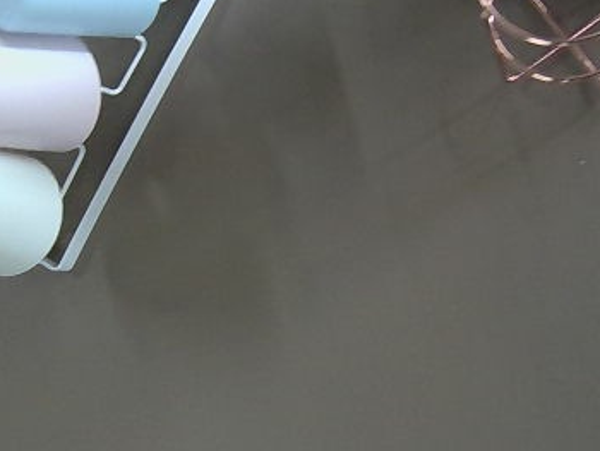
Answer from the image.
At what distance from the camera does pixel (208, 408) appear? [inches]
~21.1 in

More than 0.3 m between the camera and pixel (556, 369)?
yes

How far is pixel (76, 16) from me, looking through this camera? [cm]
~37.8 cm

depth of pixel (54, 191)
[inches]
~15.8 in

